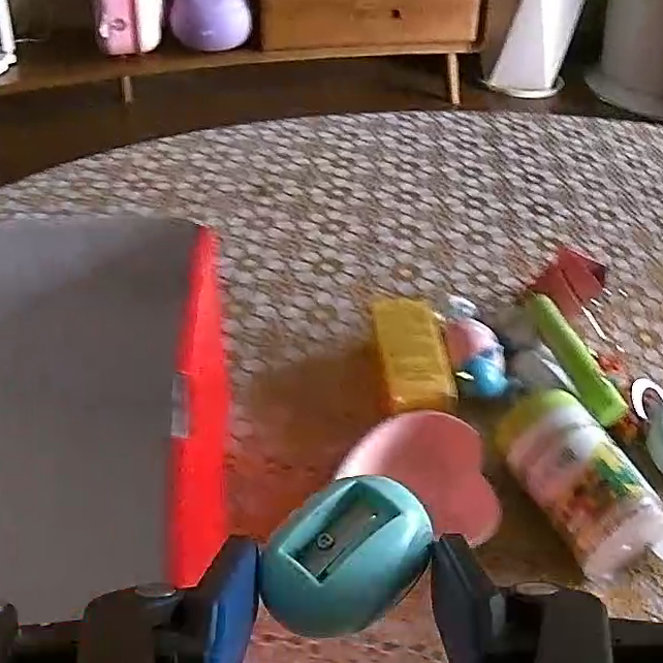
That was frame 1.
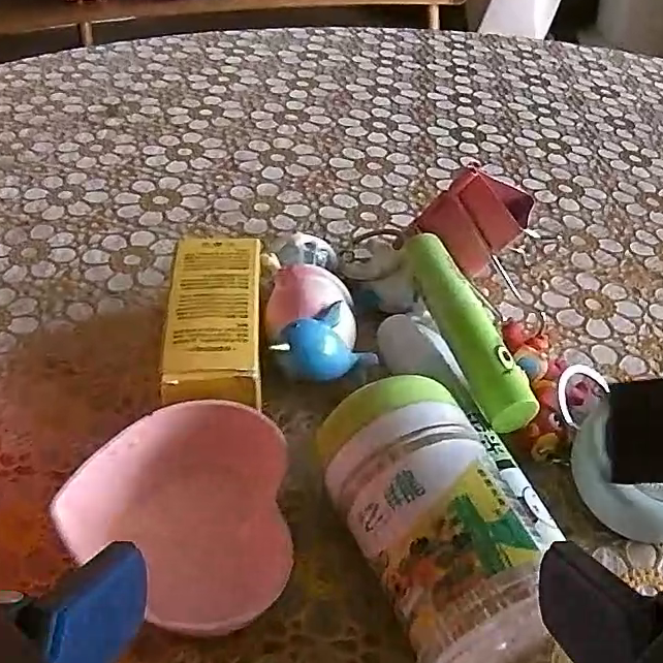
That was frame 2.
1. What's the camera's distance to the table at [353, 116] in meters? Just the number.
0.416
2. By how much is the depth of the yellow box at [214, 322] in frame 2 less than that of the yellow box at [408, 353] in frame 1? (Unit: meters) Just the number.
0.129
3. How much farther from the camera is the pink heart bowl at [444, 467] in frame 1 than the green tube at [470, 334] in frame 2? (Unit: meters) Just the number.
0.094
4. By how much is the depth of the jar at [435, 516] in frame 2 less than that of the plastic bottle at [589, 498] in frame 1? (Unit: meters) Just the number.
0.119
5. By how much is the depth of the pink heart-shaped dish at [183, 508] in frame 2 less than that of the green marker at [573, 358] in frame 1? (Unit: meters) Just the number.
0.162
